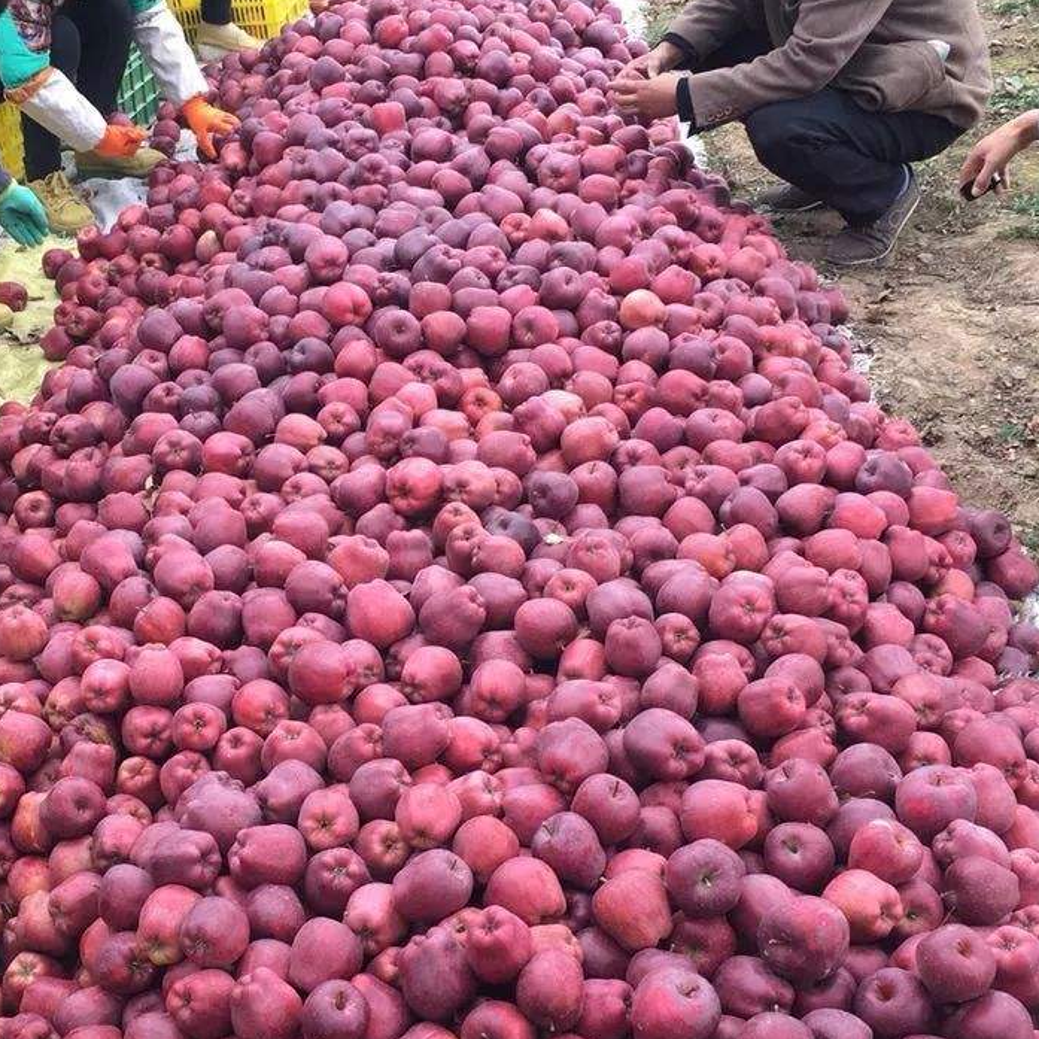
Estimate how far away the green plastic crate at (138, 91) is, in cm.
715.6
